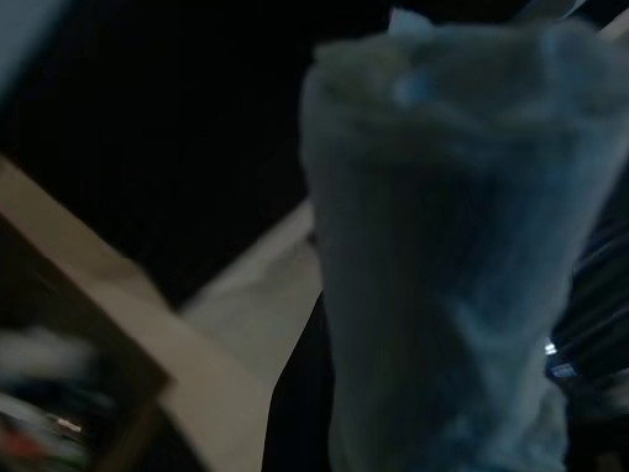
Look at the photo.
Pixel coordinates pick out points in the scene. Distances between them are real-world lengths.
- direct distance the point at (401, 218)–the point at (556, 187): 1.2 inches
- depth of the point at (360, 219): 2.6 inches
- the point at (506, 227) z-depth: 2.4 inches
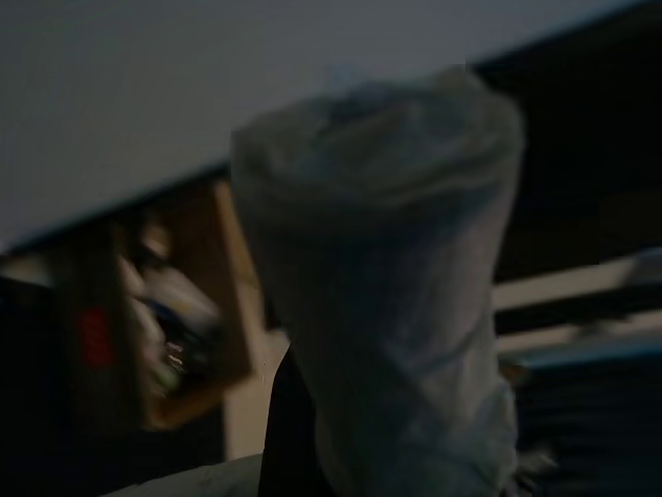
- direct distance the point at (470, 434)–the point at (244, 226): 2.1 inches
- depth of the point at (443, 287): 2.4 inches
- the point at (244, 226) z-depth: 3.3 inches
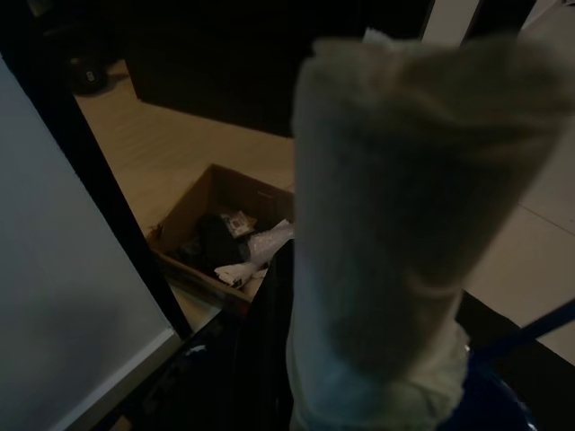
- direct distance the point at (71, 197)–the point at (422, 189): 17.1 inches
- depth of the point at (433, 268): 3.4 inches
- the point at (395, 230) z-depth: 3.6 inches
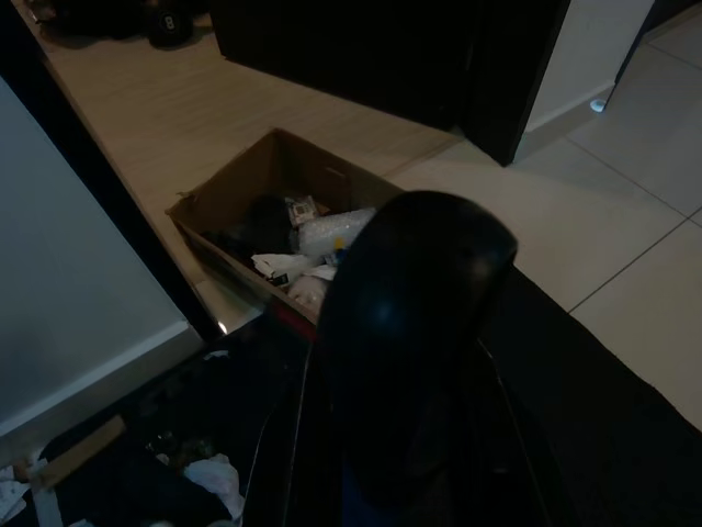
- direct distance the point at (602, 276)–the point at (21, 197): 37.3 inches
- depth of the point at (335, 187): 35.6 inches
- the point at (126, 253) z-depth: 23.3 inches
